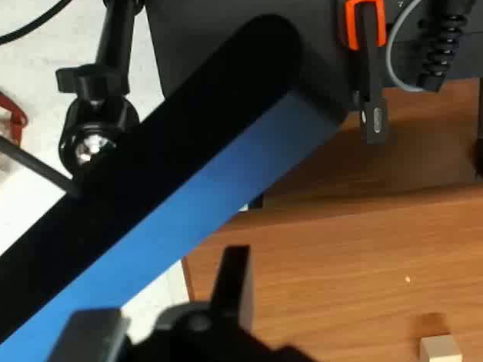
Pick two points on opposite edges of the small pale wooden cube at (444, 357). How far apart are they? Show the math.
Actual size ≈ 3.8 cm
Endpoints: (420, 360), (462, 356)
Apparent size = sqrt((462 - 420)^2 + (360 - 356)^2) = 42 px
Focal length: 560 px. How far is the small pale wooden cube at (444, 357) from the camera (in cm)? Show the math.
Depth = focal length * actual size / apparent size = 560 * 3.8 / 42 = 50.7 cm
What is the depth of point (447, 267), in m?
0.509
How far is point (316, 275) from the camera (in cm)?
49.9
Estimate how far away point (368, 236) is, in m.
0.487
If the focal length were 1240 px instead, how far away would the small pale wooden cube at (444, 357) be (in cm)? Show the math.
Depth = focal length * actual size / apparent size = 1240 * 3.8 / 42 = 112.2 cm
